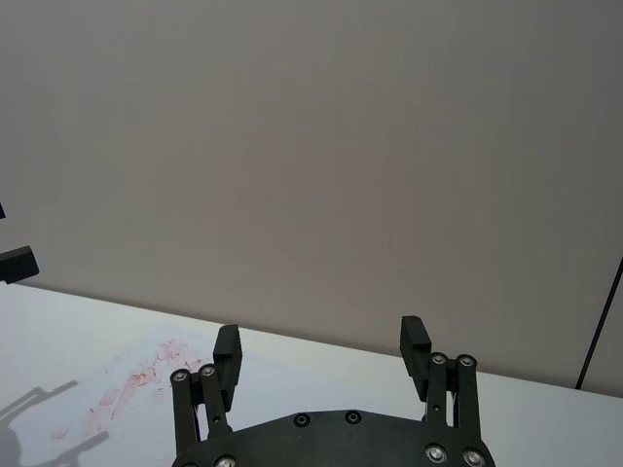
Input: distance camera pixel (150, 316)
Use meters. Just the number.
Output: 0.480
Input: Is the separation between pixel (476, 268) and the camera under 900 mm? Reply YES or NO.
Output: YES.
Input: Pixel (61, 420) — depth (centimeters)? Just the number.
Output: 34.0
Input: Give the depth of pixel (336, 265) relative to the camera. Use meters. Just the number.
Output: 0.414
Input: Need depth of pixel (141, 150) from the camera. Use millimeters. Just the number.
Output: 415
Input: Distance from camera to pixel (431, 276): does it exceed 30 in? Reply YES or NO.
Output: NO.
